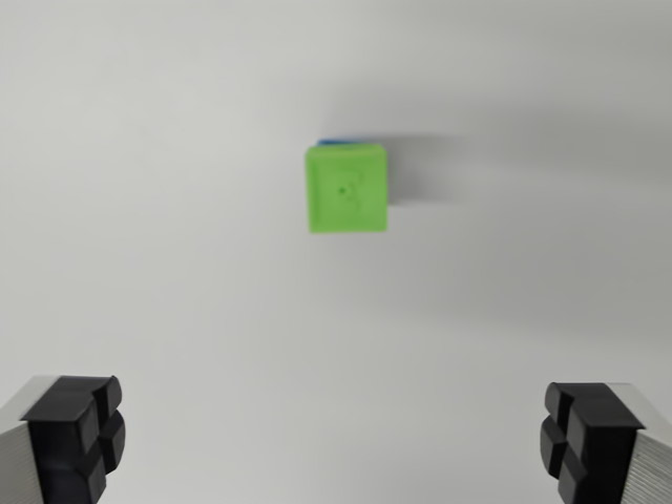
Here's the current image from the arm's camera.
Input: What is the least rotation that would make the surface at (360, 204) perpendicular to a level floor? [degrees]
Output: 87°
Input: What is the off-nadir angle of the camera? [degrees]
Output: 16°
